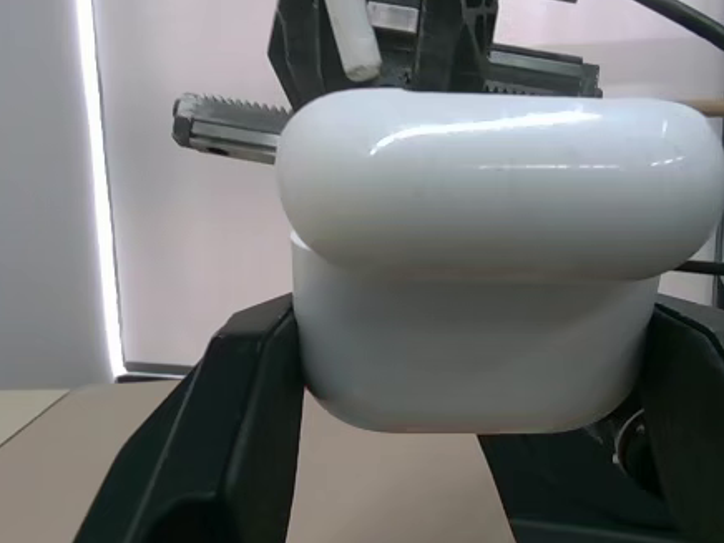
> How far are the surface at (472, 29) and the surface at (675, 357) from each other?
About 9.5 cm.
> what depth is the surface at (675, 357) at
8.0 cm.
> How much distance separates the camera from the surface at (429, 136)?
Roughly 7.0 cm from the viewpoint.
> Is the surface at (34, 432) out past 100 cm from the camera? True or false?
false
